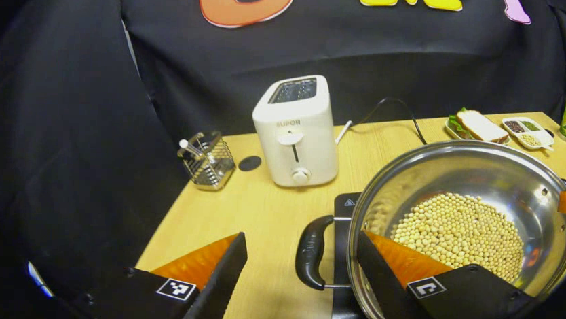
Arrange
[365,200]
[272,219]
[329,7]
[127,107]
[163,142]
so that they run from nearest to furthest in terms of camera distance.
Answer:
[365,200] → [272,219] → [329,7] → [127,107] → [163,142]

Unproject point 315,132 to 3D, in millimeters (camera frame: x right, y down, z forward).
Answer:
(45, -44, 303)

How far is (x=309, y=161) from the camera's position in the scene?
1.097ft

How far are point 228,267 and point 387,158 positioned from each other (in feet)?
1.219

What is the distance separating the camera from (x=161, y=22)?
0.433 m

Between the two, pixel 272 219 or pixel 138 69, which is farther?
pixel 138 69

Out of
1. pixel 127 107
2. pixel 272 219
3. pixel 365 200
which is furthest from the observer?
pixel 127 107

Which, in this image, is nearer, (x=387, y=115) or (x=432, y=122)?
(x=432, y=122)

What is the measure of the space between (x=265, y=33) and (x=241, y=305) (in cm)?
61.6

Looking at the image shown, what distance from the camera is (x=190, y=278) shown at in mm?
88

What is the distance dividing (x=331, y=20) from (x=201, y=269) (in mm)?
584

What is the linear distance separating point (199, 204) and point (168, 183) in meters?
0.333

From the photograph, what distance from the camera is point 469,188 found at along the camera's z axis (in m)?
0.188

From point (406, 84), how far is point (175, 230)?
2.189ft

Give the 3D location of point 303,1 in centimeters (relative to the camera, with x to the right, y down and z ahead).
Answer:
(3.7, -44.3, 40.4)

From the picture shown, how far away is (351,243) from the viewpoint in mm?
145

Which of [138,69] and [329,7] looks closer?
[329,7]

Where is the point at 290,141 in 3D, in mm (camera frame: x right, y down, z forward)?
(10, -29, 303)

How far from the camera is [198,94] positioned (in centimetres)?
57.6

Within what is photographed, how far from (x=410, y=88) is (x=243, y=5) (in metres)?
0.519

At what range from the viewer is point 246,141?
1.829ft

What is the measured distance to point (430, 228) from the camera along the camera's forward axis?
178mm

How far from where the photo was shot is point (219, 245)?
5.12 inches
